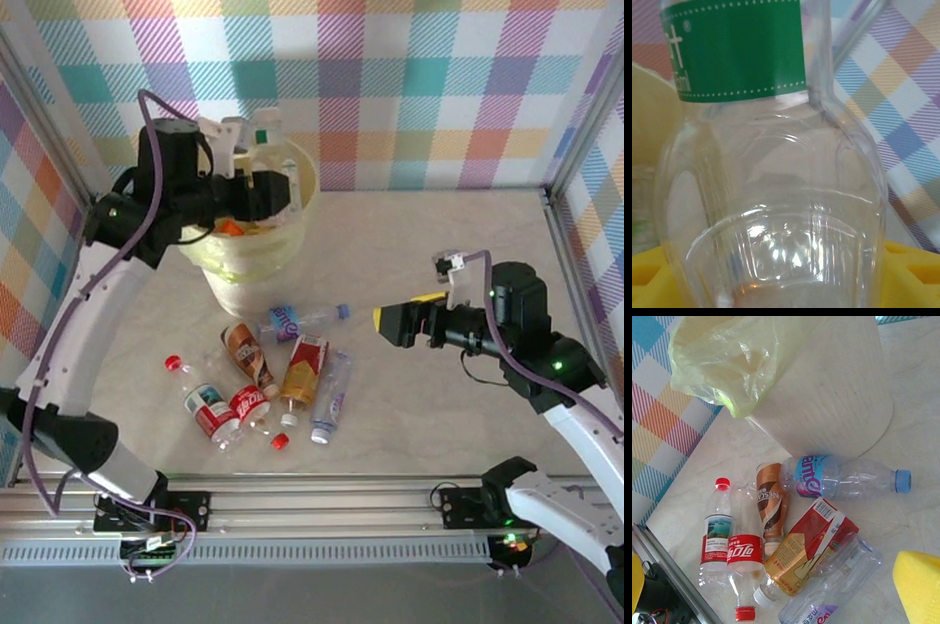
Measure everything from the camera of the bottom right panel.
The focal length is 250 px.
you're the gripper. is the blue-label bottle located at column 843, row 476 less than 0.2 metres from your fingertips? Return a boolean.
false
